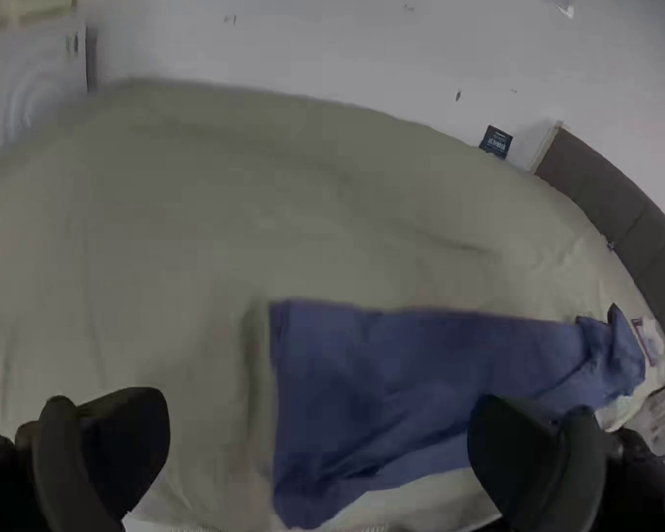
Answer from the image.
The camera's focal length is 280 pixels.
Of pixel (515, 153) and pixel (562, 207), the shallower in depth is pixel (562, 207).
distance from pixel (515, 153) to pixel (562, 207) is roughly 54.0 cm
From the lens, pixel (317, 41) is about 80.3 cm away.
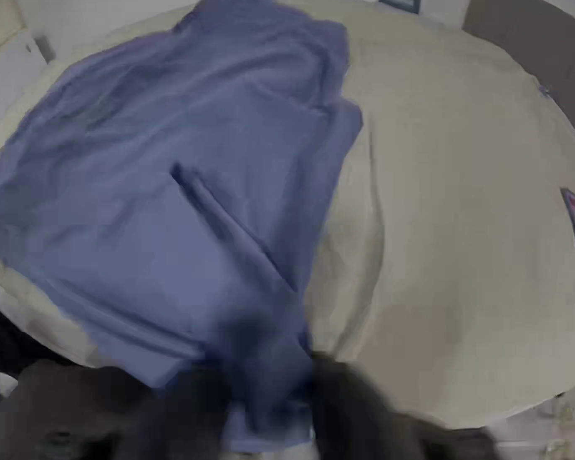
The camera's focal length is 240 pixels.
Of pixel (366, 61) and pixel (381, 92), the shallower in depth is pixel (381, 92).
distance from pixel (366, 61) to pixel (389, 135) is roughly 13.0 cm
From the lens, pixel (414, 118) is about 17.1 cm away.
